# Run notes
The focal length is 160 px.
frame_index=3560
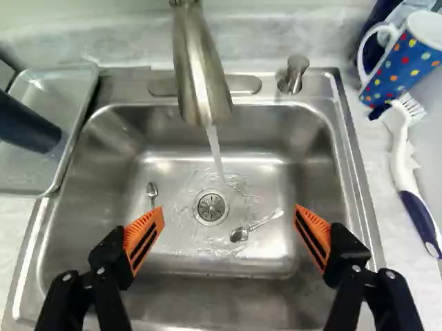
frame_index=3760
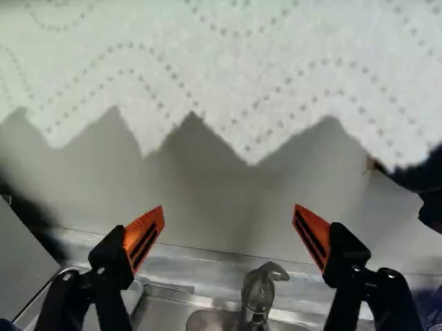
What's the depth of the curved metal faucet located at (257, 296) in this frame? 23.1 centimeters
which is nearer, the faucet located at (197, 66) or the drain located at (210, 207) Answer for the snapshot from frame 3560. the faucet
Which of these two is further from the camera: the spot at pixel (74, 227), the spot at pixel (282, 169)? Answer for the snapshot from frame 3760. the spot at pixel (74, 227)
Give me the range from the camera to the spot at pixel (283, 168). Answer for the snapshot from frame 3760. 25.3 centimeters
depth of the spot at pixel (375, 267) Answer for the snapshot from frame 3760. 34.0 centimeters
